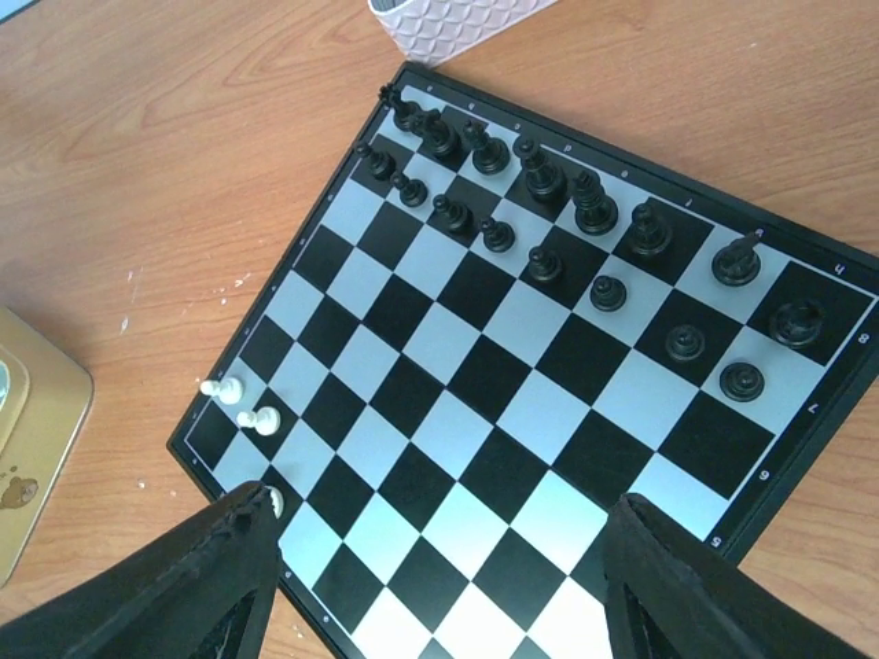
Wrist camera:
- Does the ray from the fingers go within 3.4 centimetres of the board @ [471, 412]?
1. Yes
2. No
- 2
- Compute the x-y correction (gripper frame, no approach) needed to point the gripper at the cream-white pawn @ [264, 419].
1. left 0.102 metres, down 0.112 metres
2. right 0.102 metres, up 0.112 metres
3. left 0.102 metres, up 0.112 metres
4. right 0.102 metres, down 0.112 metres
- 1
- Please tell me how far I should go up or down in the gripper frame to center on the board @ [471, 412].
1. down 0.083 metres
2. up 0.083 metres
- 1
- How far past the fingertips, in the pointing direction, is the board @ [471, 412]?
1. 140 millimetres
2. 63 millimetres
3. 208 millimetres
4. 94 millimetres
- 1
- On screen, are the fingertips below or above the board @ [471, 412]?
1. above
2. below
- 2
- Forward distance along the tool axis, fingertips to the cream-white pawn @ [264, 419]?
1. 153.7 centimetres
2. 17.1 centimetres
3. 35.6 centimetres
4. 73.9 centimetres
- 2
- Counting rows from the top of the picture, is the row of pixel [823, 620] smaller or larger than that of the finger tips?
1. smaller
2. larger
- 2
